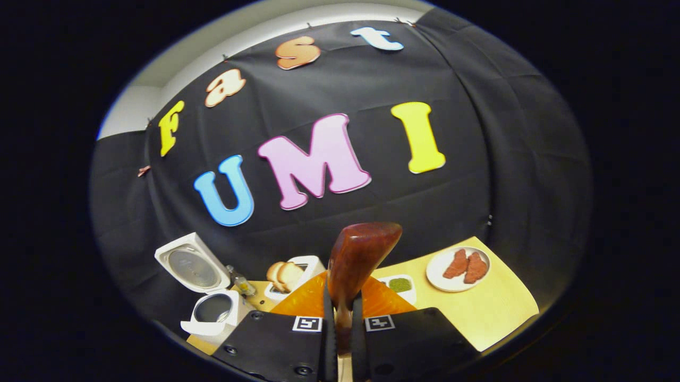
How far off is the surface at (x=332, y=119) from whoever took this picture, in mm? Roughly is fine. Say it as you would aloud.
five hundred fifty-seven millimetres
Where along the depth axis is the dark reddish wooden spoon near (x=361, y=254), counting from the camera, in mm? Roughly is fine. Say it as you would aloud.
sixty-nine millimetres
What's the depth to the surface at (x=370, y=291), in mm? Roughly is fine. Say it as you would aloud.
ninety-five millimetres
